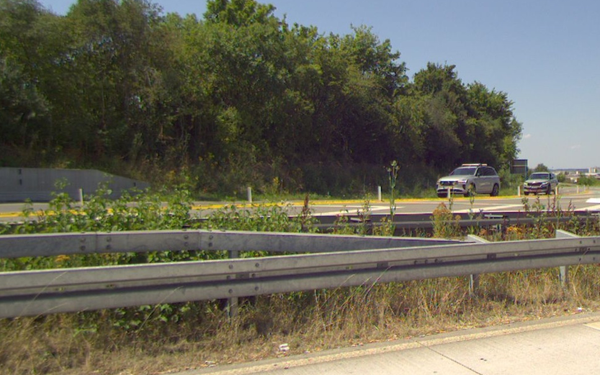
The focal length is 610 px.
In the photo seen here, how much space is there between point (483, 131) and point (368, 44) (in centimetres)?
2477

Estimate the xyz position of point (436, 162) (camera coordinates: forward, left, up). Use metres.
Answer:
(49.57, -11.34, 1.92)

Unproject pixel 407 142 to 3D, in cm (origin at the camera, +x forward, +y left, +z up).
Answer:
(4250, -762, 306)

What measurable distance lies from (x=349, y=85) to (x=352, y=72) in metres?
2.65

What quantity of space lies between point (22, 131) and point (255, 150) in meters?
9.45

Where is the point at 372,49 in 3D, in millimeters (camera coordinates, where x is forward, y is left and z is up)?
(40318, -4880, 8865)

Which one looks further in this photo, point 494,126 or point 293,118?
point 494,126

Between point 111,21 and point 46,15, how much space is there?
209 cm

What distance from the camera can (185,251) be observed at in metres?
5.60

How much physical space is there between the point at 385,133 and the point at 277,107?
36.9 feet

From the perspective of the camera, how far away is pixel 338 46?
3750 centimetres

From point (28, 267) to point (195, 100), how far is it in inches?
1039

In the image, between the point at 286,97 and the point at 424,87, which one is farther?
the point at 424,87

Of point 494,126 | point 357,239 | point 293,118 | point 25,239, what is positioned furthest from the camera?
point 494,126

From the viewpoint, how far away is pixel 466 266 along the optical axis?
20.1ft

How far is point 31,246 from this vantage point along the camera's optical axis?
5.02m

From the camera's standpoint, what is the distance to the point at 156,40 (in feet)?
87.8

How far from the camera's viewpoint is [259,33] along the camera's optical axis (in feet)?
99.6

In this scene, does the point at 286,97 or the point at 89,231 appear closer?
the point at 89,231

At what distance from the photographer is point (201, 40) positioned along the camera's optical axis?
2827 centimetres

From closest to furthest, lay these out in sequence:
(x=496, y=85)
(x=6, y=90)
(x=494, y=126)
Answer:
(x=6, y=90) < (x=494, y=126) < (x=496, y=85)

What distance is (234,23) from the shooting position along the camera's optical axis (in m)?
31.6

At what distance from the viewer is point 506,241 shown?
6.25m
